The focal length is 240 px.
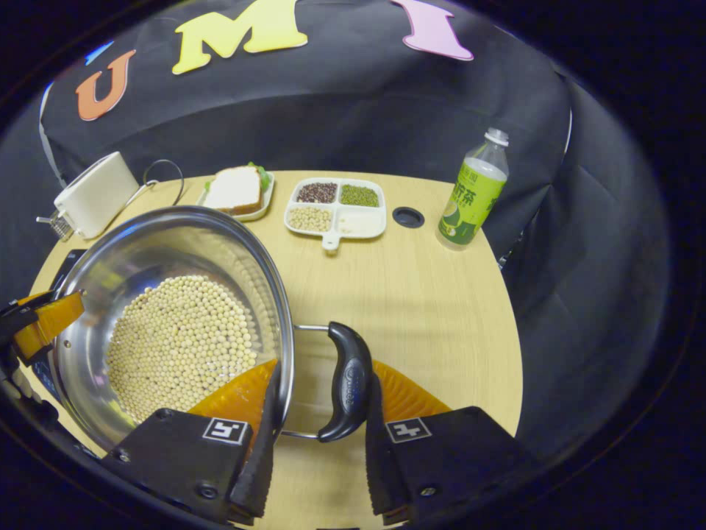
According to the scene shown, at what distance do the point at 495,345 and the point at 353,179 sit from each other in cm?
39.8

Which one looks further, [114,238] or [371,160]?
[371,160]

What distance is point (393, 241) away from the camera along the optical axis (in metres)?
0.358

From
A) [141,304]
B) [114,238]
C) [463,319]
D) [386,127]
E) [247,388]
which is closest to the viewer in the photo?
[247,388]

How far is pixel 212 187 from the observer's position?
0.362m

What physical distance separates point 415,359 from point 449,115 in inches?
22.92

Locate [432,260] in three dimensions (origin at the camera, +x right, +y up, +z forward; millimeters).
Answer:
(120, 7, 341)

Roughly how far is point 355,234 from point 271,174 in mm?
249

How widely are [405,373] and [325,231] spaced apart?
0.239 meters

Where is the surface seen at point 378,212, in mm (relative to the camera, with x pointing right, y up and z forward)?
(43, 97, 378)

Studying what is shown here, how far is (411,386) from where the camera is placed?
0.103 m

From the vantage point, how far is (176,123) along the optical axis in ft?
1.222

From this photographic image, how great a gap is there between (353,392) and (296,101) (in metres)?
0.593

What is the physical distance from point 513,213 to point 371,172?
1.773 feet

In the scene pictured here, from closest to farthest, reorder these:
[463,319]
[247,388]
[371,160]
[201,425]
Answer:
[201,425] → [247,388] → [463,319] → [371,160]

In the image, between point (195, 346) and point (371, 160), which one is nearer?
point (195, 346)

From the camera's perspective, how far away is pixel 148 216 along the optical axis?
16.0 centimetres

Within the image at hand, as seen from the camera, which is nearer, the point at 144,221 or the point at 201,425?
the point at 201,425

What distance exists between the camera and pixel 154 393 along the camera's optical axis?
0.128 m

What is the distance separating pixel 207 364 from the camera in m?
0.159

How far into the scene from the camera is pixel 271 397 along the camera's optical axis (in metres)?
0.089

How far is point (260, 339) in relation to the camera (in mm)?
170

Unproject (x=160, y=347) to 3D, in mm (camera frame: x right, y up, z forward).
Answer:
(-181, -92, 159)
